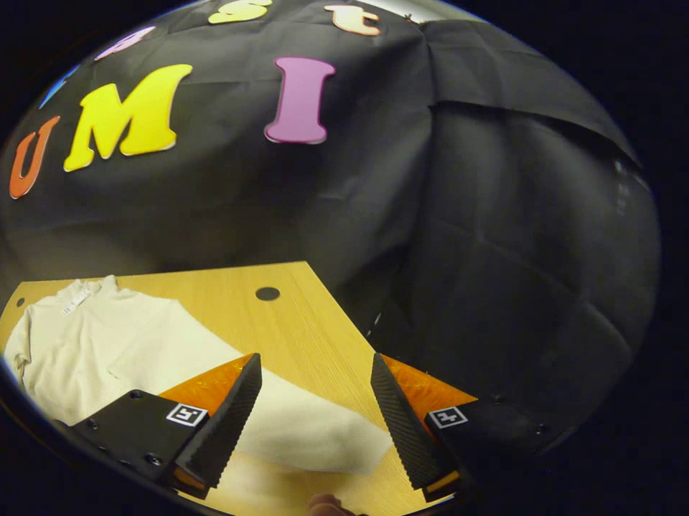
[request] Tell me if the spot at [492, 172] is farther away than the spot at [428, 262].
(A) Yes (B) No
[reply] B
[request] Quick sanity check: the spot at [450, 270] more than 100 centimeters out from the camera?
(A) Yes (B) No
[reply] B
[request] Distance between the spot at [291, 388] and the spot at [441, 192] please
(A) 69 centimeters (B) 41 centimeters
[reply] A
